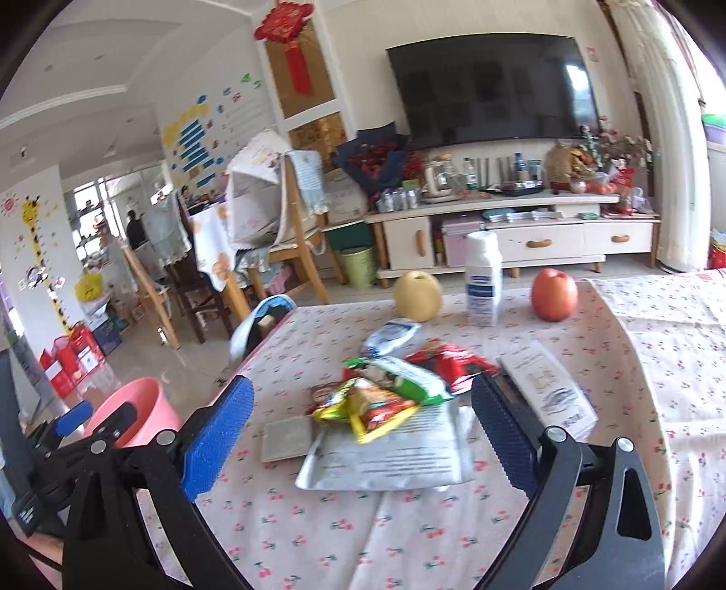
Looking at pixel x=320, y=142 and pixel x=213, y=184, the one further back is pixel x=213, y=184.
The image puts pixel x=493, y=154 at a depth of 135.5 centimetres.
In camera coordinates, pixel x=316, y=535 has a depth of 17.5 centimetres.
The image puts pixel x=471, y=437 at a depth of 23.6 centimetres.
Seen from the camera, pixel x=418, y=470 lies at a depth of 18.8 centimetres.
Pixel x=293, y=524 is at a depth of 18.7 centimetres.
The direct distance between pixel x=316, y=535 and pixel x=320, y=142 works out to 191.5 centimetres.
